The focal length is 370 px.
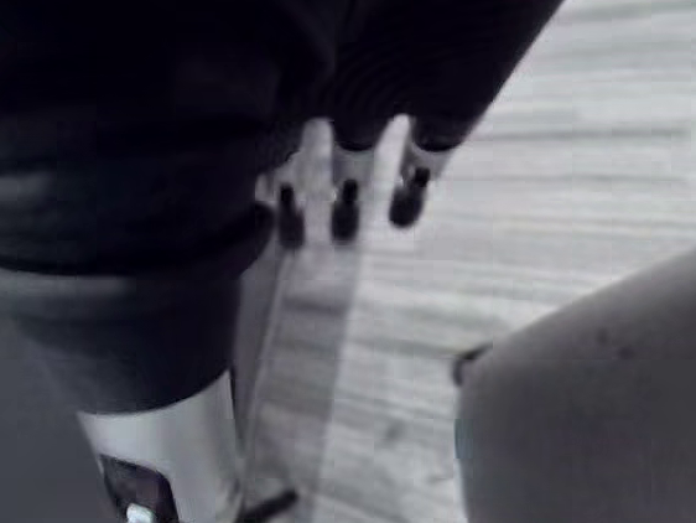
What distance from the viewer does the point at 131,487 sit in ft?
0.259

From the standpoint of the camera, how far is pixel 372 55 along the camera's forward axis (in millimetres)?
76

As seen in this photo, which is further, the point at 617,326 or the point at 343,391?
the point at 343,391

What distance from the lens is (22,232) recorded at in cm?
4.9

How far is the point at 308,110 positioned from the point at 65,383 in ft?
0.211

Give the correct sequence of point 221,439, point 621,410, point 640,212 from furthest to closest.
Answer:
point 640,212, point 621,410, point 221,439

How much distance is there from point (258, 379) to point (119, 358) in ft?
2.199

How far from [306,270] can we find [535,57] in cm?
53.1

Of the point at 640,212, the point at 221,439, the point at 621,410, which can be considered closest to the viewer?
the point at 221,439

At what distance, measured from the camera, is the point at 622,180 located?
1.871 ft

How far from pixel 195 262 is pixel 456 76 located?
7.1cm

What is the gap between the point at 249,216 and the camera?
2.58 inches

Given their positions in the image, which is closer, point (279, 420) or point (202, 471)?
point (202, 471)

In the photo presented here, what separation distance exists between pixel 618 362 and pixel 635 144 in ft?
1.946

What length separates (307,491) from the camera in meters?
0.602

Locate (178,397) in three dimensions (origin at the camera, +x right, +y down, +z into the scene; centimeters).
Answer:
(-3.3, 2.6, 7.0)

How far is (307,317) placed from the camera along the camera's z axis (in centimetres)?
68.0

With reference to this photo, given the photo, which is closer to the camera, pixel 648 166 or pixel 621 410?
pixel 621 410

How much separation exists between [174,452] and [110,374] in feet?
0.084

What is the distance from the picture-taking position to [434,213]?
2.129 feet

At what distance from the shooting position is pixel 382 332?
2.059 feet

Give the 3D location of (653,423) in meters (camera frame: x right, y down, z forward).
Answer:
(0.099, 0.053, 0.125)

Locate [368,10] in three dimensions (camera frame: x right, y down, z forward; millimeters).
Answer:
(3, -42, 65)
